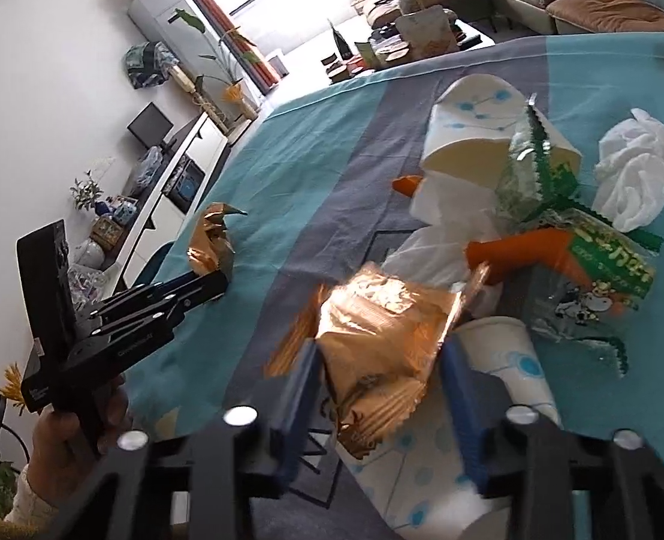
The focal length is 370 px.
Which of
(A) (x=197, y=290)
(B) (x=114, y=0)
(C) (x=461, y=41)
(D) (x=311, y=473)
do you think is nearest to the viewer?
(D) (x=311, y=473)

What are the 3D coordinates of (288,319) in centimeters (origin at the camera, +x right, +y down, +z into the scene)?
(-2.7, 3.1, 22.9)

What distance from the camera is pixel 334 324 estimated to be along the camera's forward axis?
0.395ft

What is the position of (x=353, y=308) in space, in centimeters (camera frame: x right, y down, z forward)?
(0.7, 1.3, 12.5)

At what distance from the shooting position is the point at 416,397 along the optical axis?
0.10m

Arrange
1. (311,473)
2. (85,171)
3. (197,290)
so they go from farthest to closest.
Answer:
(85,171), (197,290), (311,473)

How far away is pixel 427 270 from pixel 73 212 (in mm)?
2283

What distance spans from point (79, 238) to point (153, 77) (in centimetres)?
161.4

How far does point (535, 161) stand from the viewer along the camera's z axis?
0.14m

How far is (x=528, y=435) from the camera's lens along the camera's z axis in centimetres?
6.3

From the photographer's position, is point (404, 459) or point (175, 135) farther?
point (175, 135)

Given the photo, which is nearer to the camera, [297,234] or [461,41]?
[297,234]

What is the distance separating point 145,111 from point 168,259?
2.70 m

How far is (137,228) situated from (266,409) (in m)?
2.07

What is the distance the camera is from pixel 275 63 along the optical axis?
348.2 centimetres

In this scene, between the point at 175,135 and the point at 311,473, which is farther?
the point at 175,135

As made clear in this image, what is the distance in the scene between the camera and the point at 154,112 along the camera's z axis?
2.50 metres

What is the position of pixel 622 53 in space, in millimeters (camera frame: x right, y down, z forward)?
(240, -185, 198)

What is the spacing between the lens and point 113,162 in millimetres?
2139

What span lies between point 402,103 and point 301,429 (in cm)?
30.9

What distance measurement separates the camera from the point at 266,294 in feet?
0.83

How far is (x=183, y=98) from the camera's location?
2.92 meters

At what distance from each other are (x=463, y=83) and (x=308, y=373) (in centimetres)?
19.8
